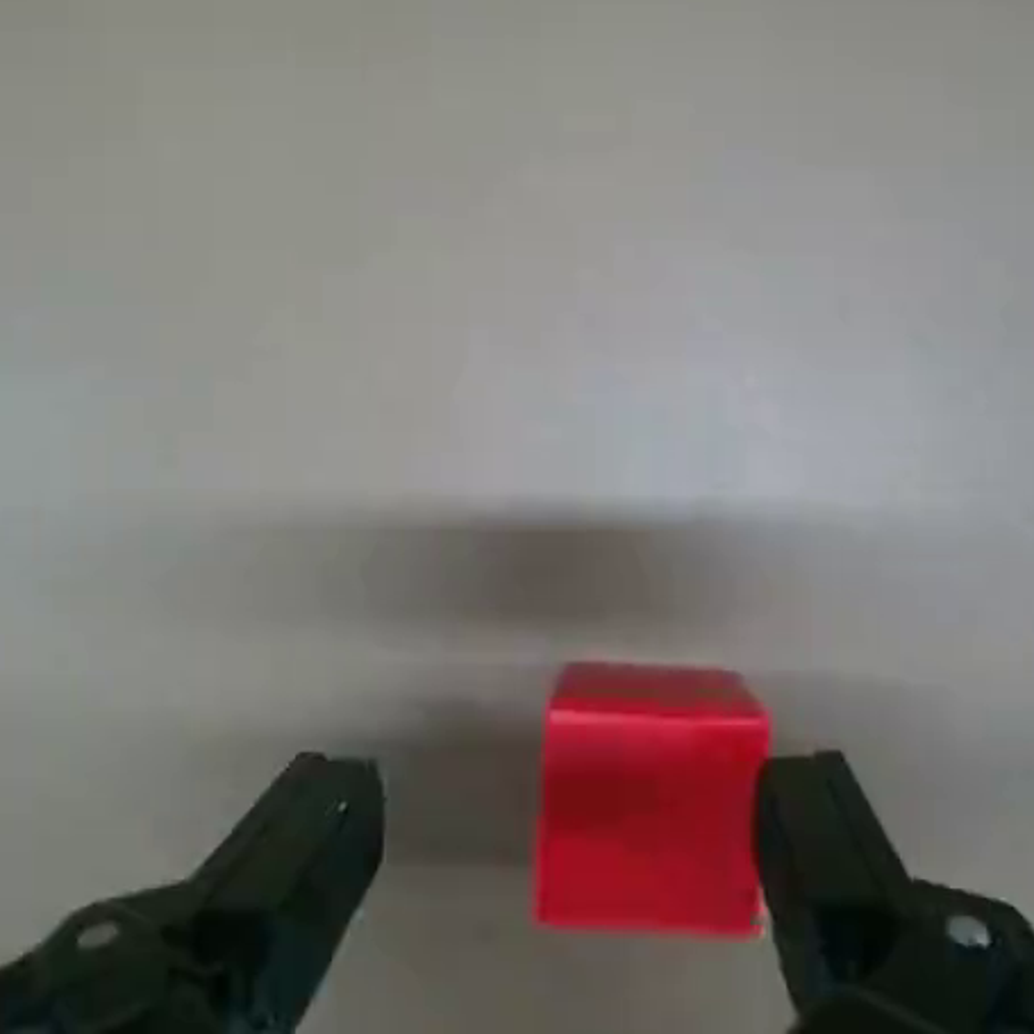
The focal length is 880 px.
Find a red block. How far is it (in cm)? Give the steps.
Location: (655, 751)
Endpoints: (645, 928), (659, 669)
Span in pixels = √((659 − 645)² + (928 − 669)²) = 259 px
Physical span ≈ 6.0 cm
Distance from the camera = focal length × physical span / span in pixels = 880 × 6.0 / 259 = 20.4 cm
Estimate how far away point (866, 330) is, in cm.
23.6
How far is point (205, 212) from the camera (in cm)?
23.7
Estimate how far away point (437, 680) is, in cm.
23.5
